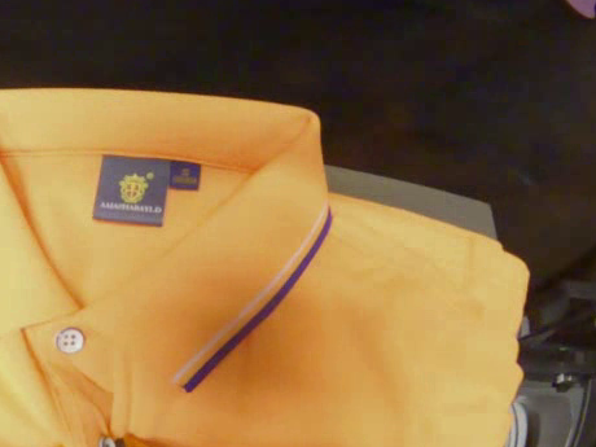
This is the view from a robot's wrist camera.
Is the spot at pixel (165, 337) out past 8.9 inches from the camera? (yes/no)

No

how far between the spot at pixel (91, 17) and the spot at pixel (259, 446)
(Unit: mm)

Roughly 513 millimeters.

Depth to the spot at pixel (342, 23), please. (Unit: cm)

About 48.2 centimeters.

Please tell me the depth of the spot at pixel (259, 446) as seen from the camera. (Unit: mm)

About 118 millimeters.

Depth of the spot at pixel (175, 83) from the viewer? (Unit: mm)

Its depth is about 559 millimeters.

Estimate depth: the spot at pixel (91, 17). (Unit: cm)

Somewhere near 40.3 centimeters.

